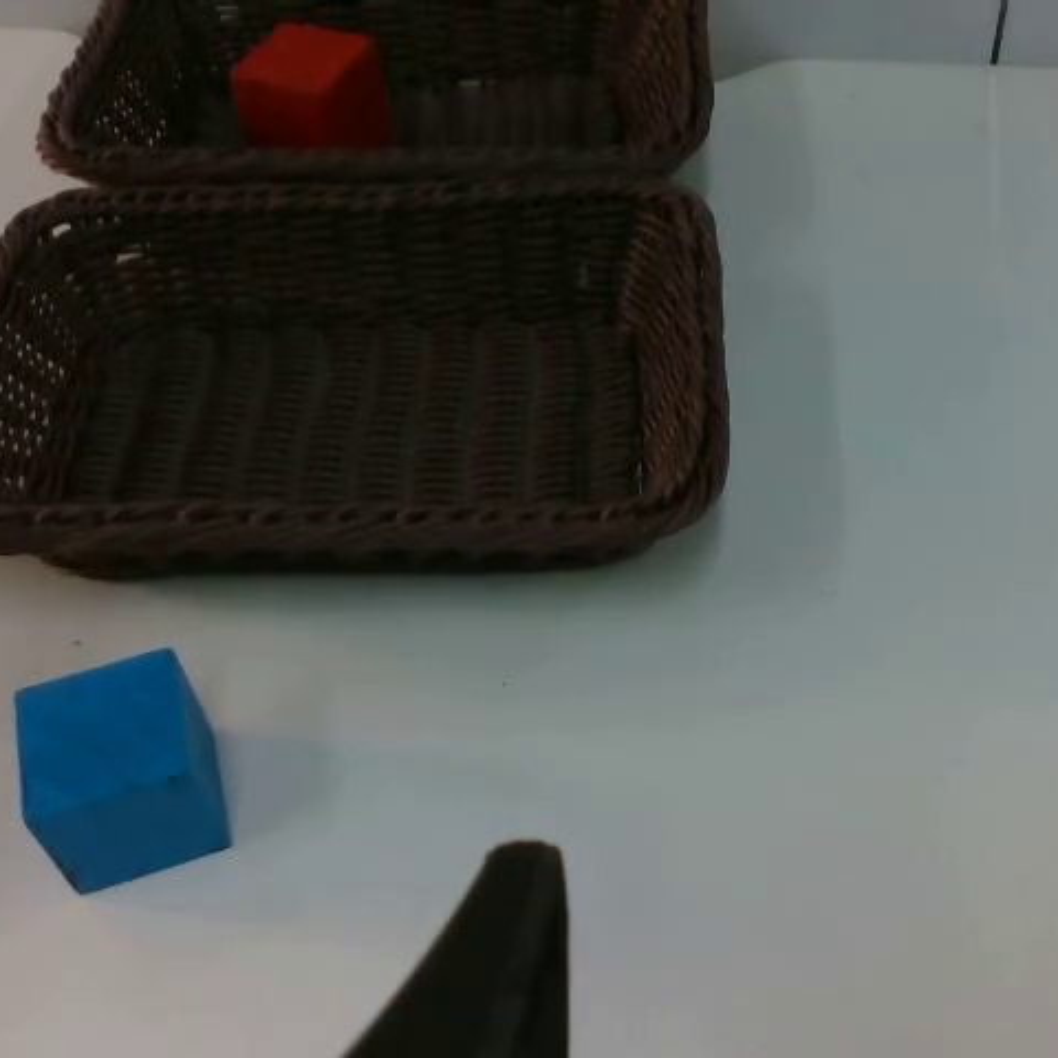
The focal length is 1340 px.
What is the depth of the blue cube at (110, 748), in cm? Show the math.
Real size ≈ 6.7 cm
Edge pixels: (88, 671), (146, 873)
Apparent size = sqrt((146 - 88)^2 + (873 - 671)^2) = 210 px
Distance = focal length * real size / apparent size = 1340 * 6.7 / 210 = 42.8 cm
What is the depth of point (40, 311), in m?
0.559
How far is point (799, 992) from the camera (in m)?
0.403
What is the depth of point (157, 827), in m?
0.421
